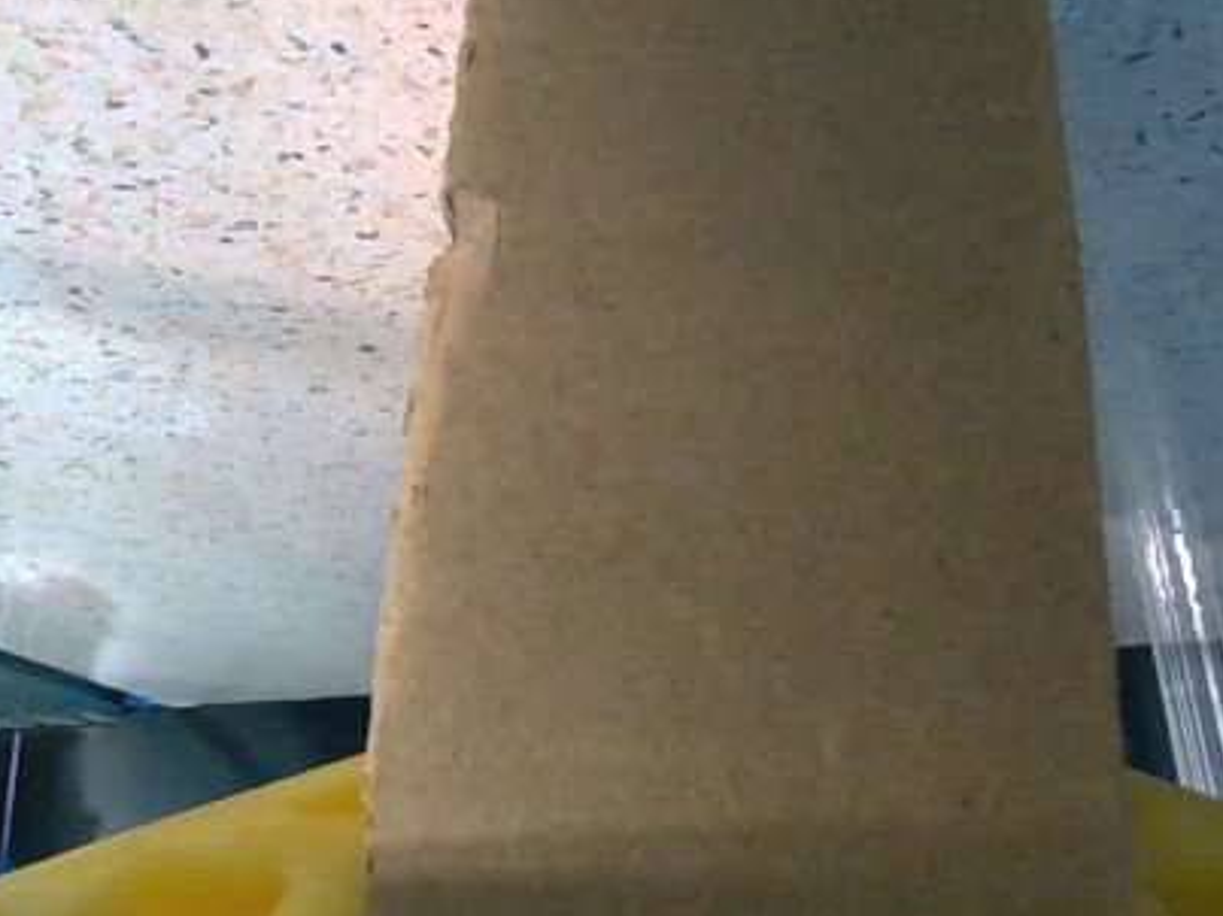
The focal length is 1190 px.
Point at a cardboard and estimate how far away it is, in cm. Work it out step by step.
Position in the image: (741, 395)
Edge pixels: (417, 363), (1087, 363)
Apparent span = 1087 - 417 = 670 px
Physical span ≈ 4.1 cm
Distance = focal length * physical span / apparent span = 1190 * 4.1 / 670 = 7.3 cm
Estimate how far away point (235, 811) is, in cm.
7.5
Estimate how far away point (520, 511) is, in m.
0.070
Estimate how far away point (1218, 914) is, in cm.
7.0
